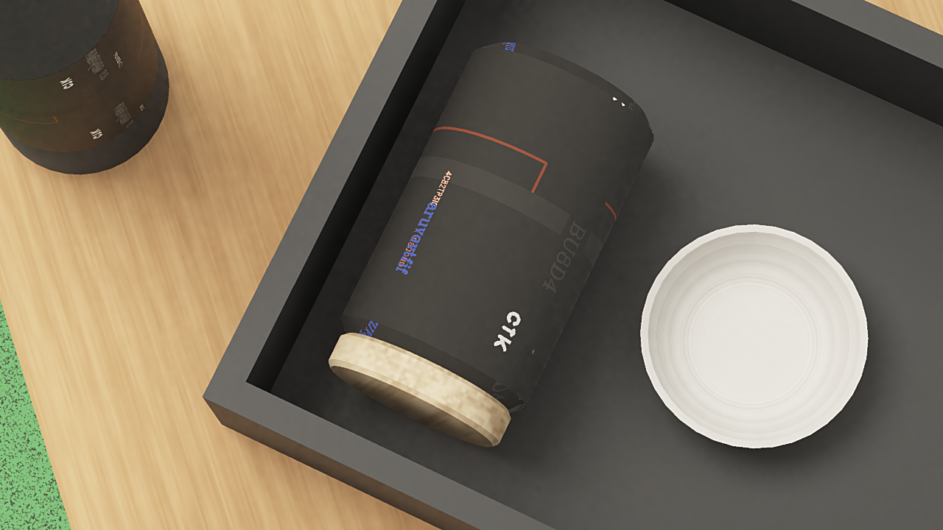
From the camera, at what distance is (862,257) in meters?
1.15

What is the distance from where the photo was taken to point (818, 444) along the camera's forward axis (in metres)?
1.13

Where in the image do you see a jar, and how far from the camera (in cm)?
[491,241], 106.5 cm

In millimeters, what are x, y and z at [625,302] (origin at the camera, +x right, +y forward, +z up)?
(65, 1144, -16)

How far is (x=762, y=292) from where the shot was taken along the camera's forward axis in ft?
3.74

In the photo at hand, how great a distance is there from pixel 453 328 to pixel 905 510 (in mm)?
213

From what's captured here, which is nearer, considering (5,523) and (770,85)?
(770,85)

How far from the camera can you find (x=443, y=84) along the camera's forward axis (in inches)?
45.84

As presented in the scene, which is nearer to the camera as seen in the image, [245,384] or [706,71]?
[245,384]

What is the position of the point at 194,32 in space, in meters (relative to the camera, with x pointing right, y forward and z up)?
(-0.120, 1.173, 0.101)

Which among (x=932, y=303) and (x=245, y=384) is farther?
(x=932, y=303)

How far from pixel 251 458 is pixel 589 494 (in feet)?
0.47

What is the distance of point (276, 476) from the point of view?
113.4 cm

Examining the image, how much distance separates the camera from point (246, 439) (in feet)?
3.73

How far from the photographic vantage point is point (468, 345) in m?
1.06

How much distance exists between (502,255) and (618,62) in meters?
0.14

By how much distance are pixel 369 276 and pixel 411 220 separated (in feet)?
0.09

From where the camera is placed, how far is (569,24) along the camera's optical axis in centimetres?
116.9
